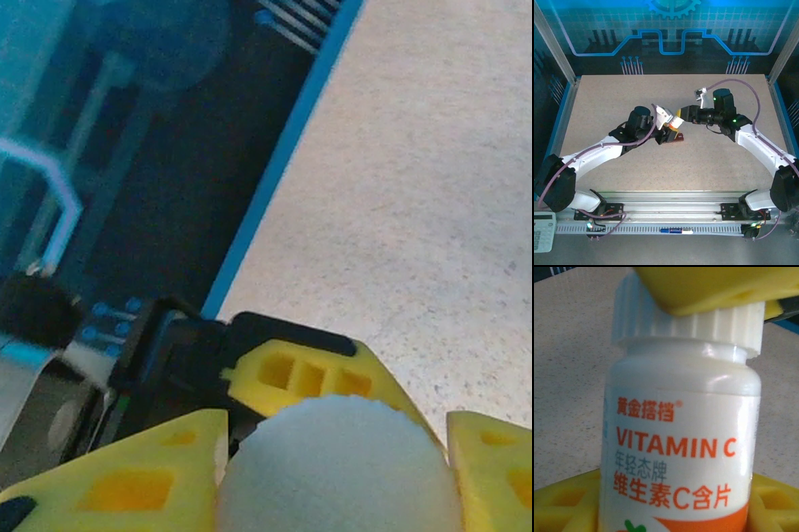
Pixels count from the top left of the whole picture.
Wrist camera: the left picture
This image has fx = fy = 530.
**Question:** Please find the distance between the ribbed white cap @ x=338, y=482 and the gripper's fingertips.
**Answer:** 2.0 cm

